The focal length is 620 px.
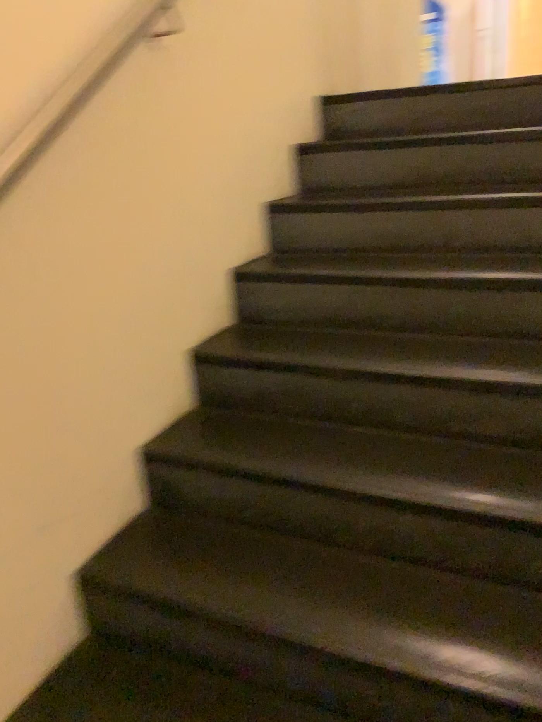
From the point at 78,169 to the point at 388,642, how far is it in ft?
3.55

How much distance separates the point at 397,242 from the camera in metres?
1.91

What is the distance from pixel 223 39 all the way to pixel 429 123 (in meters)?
0.91

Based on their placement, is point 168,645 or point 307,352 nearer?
point 168,645

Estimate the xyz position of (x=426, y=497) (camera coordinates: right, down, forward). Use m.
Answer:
(0.32, 0.28, 1.27)

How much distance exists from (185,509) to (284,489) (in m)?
0.29

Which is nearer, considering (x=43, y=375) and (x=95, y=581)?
(x=43, y=375)

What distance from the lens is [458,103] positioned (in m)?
2.21

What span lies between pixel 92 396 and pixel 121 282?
0.86 feet

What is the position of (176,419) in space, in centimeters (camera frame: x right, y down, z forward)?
(-25, 16, 166)

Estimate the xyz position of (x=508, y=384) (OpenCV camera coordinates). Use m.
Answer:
(0.54, 0.05, 1.40)

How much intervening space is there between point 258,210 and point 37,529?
1186mm

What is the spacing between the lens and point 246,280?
6.21 ft

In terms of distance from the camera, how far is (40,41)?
1124mm

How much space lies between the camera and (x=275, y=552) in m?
1.39

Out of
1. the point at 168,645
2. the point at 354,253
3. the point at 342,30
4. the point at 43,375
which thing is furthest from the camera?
the point at 342,30

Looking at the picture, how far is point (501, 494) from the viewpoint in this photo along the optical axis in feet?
4.08

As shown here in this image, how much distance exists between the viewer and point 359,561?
134 cm

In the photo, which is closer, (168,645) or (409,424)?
(168,645)

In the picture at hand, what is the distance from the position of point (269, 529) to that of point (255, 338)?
612mm

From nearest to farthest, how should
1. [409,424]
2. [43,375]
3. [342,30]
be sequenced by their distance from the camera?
[43,375] → [409,424] → [342,30]

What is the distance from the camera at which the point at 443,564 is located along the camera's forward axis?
4.20ft

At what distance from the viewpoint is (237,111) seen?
71.3 inches
